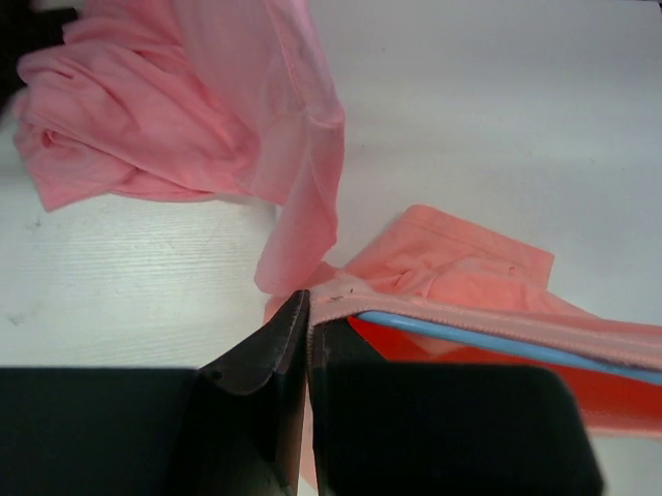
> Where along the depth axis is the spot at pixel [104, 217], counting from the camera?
Around 39.0 centimeters
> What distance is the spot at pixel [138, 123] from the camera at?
Around 38.6 centimeters
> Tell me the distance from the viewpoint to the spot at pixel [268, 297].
Around 40.5 centimeters
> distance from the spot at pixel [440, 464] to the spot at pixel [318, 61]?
Around 13.9 centimeters
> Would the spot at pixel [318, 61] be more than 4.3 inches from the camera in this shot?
Yes
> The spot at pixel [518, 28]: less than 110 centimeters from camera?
Yes
